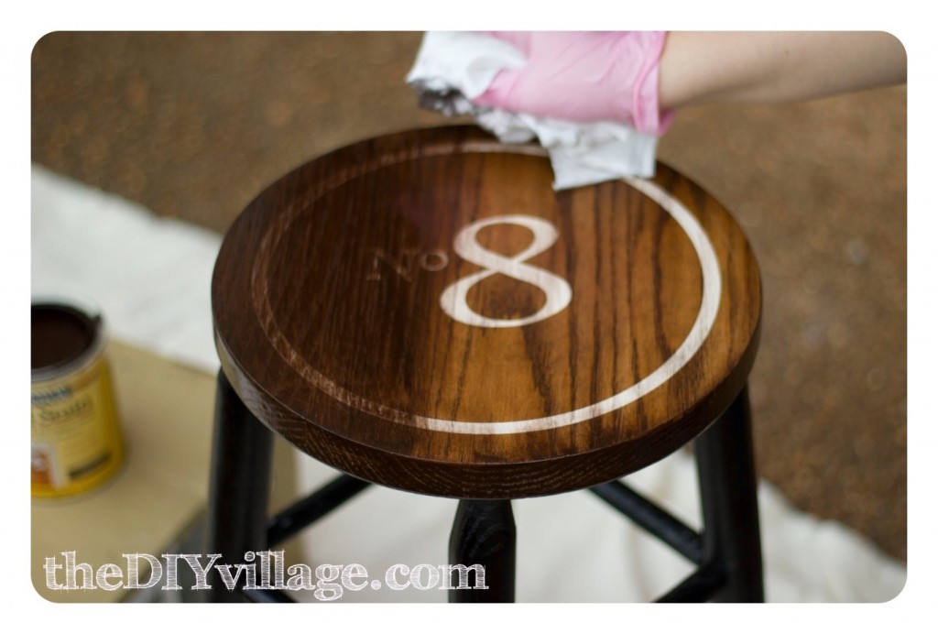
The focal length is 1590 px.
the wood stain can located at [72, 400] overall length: 121 mm
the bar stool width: 279 mm
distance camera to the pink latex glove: 893 mm
